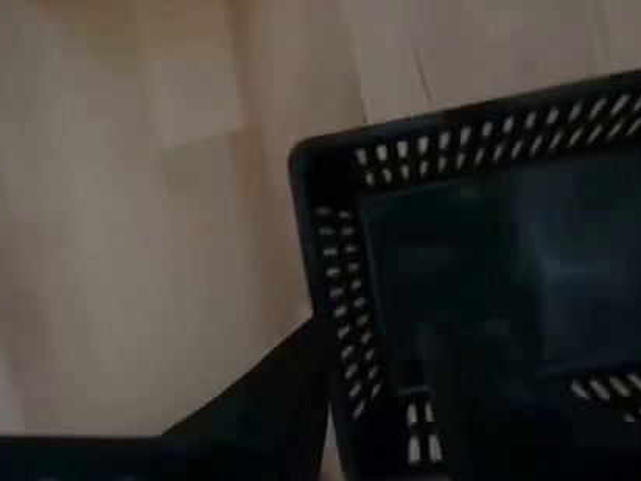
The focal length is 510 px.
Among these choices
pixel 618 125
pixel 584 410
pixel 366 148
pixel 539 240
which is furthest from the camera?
pixel 539 240

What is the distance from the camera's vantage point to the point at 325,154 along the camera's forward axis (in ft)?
0.547

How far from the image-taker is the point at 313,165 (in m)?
0.168

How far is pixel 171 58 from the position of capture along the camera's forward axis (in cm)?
23.9

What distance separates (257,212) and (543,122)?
123 mm

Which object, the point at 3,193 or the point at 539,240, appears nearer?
the point at 539,240

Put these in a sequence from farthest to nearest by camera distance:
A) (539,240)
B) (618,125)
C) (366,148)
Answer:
(539,240) > (618,125) > (366,148)

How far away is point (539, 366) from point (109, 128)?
0.220m

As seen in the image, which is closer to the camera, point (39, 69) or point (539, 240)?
point (539, 240)

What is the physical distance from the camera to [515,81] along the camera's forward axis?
0.692 feet

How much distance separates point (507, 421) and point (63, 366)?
23.2 centimetres

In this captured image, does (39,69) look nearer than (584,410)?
No

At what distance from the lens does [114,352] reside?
23.7cm

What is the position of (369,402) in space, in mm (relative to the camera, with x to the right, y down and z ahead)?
(17, 58, 177)

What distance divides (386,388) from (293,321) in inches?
2.01

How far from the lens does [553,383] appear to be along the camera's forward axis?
0.661 feet

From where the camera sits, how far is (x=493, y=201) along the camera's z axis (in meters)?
0.209

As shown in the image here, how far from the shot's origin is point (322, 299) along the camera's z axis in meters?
0.165

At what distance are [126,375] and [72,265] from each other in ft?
0.192

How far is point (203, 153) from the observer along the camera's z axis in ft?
0.767

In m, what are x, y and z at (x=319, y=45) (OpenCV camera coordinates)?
(0.000, -0.086, 0.227)

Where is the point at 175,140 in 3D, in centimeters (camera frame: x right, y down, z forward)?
(-6.7, -4.6, 23.7)

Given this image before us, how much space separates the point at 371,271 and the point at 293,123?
0.074m
